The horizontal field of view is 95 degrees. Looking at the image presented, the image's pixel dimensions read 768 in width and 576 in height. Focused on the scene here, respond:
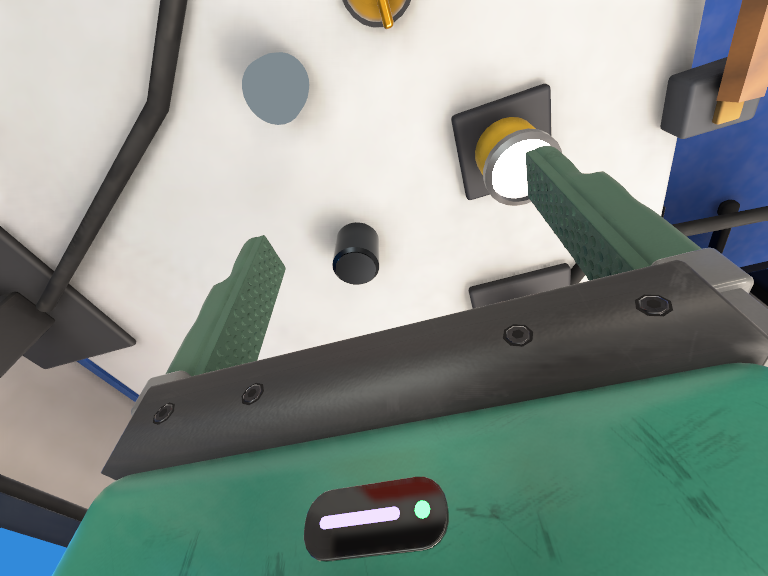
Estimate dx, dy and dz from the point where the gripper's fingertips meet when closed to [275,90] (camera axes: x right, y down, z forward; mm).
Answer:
(-84, -116, 111)

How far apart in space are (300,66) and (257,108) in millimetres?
66

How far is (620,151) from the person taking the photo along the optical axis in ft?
1.192

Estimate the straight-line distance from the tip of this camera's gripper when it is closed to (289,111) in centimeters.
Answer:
18.9

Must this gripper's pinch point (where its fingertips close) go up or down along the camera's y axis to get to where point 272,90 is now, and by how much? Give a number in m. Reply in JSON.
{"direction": "up", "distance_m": 0.113}

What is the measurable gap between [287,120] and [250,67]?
43 millimetres

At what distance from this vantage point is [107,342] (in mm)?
521

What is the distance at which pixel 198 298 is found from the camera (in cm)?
48.4

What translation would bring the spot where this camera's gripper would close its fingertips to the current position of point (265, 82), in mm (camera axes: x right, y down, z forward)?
(-91, -121, 109)

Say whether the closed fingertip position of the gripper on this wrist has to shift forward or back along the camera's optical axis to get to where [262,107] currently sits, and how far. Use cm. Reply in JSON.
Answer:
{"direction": "forward", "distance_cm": 11.3}

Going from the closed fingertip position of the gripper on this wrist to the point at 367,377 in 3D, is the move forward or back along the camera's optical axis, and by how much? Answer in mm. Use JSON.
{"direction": "back", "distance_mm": 87}

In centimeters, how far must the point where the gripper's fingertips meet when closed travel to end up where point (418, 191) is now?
25.3

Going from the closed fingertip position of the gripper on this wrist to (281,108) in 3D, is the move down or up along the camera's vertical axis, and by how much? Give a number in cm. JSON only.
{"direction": "up", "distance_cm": 10.8}

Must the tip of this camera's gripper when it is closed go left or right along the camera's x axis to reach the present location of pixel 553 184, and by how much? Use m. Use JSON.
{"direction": "right", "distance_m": 0.051}

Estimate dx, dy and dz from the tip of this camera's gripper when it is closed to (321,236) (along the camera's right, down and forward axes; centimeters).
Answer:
(-7.9, -3.2, 27.4)

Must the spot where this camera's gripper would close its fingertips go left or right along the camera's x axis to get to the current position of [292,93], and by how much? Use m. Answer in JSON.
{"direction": "left", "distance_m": 0.075}

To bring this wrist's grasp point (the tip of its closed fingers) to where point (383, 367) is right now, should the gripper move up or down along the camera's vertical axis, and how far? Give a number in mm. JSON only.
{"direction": "down", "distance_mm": 45}

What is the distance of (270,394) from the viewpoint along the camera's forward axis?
0.067 m

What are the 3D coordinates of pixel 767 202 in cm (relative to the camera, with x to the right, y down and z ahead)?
(134.0, -29.9, 122.5)

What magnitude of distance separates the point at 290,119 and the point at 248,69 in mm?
44
